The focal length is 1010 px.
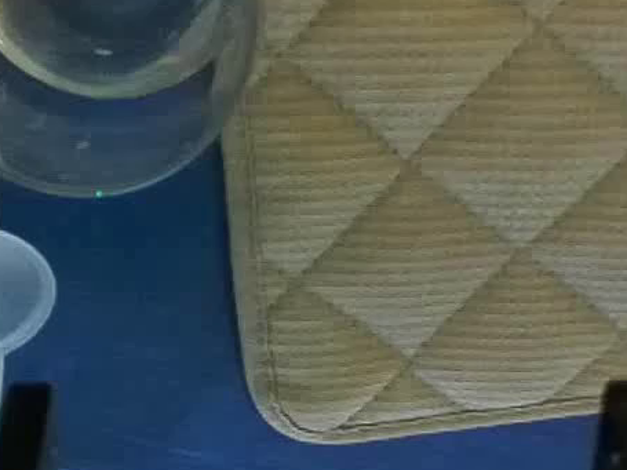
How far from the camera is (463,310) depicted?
0.367 meters

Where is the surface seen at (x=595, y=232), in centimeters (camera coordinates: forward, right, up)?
(35.9, 9.2, 0.0)

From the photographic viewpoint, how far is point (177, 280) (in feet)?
1.143

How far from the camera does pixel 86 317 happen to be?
35.1cm

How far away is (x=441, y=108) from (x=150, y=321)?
0.399 ft

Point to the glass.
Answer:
[80,146]

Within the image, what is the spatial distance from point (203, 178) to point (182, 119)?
0.025 metres

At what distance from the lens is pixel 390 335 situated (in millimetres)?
367

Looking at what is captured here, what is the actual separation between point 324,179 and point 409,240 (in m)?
0.038

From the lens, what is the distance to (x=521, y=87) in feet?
1.088

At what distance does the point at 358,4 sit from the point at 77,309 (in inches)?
5.48

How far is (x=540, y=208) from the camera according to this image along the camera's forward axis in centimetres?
35.2

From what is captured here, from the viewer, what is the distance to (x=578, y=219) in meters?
0.356

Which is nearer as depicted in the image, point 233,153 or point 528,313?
point 233,153

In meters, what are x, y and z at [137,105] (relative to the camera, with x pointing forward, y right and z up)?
(0.308, -0.054, 0.040)

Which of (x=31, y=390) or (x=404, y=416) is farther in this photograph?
(x=404, y=416)

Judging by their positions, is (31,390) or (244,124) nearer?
(31,390)

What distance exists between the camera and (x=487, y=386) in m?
0.384
